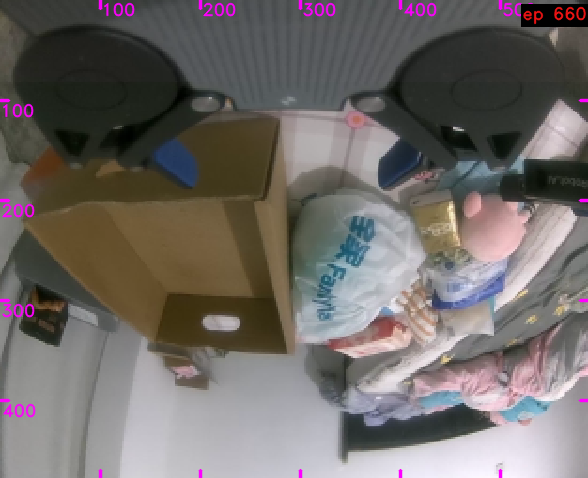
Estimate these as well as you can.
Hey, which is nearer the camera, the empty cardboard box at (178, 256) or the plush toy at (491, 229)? The plush toy
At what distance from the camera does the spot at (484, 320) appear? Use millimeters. About 418 mm
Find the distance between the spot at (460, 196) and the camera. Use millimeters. About 289 mm
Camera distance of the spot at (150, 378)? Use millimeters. About 1428 mm
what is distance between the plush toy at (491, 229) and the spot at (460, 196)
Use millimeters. About 57 mm
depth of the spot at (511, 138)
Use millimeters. About 64 mm
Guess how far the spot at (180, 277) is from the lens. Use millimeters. About 483 mm
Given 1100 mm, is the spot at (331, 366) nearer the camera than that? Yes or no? No
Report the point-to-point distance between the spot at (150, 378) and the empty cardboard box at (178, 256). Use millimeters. About 1484 mm
